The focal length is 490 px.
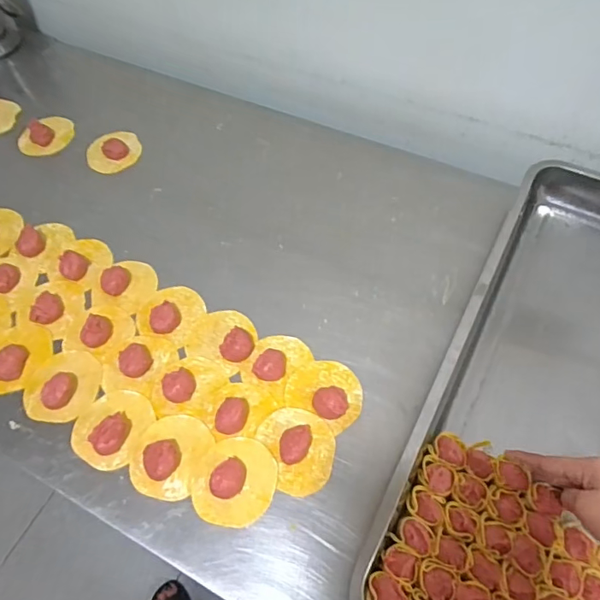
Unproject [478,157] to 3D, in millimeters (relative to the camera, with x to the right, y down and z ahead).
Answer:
(258, -206, 714)

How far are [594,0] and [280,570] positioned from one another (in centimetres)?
69.1

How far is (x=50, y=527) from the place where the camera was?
1.202 metres

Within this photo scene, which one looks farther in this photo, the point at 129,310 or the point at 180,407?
the point at 129,310

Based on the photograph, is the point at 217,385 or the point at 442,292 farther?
the point at 442,292

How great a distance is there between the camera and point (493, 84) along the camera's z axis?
660 mm

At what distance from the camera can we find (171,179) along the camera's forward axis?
709 mm

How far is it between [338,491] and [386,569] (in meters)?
0.089

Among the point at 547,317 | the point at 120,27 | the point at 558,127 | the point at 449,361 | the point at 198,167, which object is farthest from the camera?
the point at 120,27

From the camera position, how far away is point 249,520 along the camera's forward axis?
1.567 ft

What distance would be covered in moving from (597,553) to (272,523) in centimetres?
28.7

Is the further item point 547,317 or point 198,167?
point 198,167

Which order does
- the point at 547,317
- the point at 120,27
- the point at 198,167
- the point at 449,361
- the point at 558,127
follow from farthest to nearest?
the point at 120,27
the point at 198,167
the point at 558,127
the point at 547,317
the point at 449,361

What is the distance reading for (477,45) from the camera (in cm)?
64.9

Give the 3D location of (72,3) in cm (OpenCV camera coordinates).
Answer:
(-40.5, -52.6, 87.6)

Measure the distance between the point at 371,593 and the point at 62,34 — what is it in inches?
39.67

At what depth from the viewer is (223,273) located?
63.0 centimetres

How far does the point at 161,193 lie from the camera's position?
0.695 m

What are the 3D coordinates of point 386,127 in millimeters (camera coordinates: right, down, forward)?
(130, -259, 741)

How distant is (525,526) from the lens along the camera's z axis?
44.0 centimetres

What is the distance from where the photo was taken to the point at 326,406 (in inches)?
20.31

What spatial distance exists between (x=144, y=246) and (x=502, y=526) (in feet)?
1.710

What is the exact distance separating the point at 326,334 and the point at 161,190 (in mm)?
324
